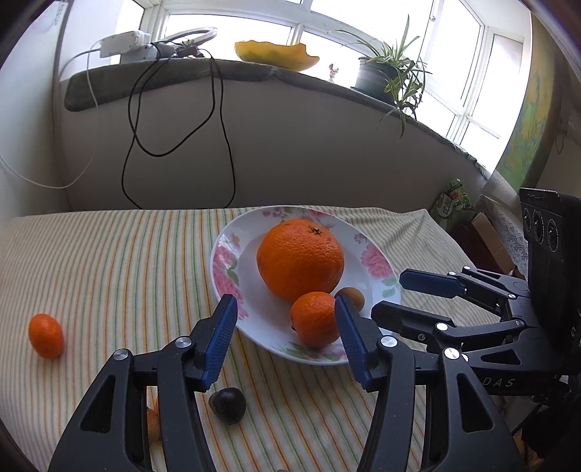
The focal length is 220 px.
[request] From this vantage point, how far off is the spot at pixel (265, 153)? A rough figure will do.
[reply] roughly 44cm
[request] From this vantage point, how far off is the spot at pixel (195, 258)? A rough figure will do.
[reply] roughly 21cm
[request] From this vantage point, how far off is the spot at pixel (414, 347)? A rough figure will do.
[reply] roughly 18cm
[request] From this vantage point, how far off is the spot at pixel (190, 261)? A rough figure will do.
[reply] roughly 20cm
[request] From this vantage point, how far off is the spot at pixel (436, 171)? A rough figure will do.
[reply] roughly 63cm
[request] From this vantage point, how far off is the spot at pixel (299, 308)? A rough figure will do.
[reply] roughly 14cm
[request] At what distance from the camera does the spot at pixel (185, 294) appear? A rough figure will do.
[reply] roughly 18cm
